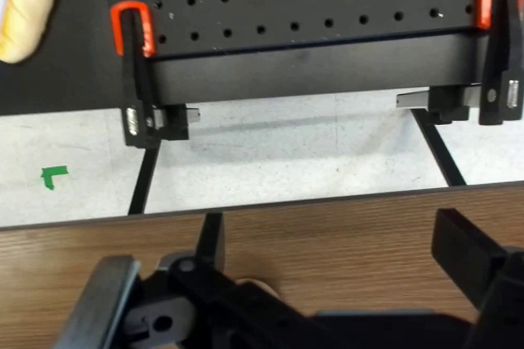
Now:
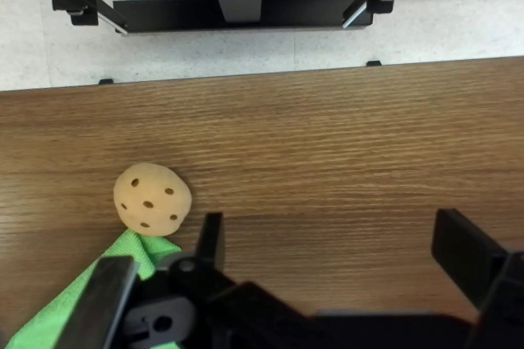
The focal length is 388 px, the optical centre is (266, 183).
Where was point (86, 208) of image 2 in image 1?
hidden
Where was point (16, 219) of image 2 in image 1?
hidden
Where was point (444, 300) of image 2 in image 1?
out of view
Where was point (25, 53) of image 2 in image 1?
hidden
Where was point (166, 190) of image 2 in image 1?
hidden
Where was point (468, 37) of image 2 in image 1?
hidden
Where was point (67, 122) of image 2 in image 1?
[179, 240]
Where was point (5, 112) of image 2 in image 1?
[128, 234]
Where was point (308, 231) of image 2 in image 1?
hidden
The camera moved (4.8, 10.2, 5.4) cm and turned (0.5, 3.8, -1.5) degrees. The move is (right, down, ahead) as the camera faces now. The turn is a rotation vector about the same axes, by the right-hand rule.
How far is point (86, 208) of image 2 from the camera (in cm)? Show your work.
Same point in image 1: hidden, so can't triangulate
Depth ~ 31.4 cm
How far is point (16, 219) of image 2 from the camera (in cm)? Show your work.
Same point in image 1: hidden, so can't triangulate
Depth ~ 31.7 cm
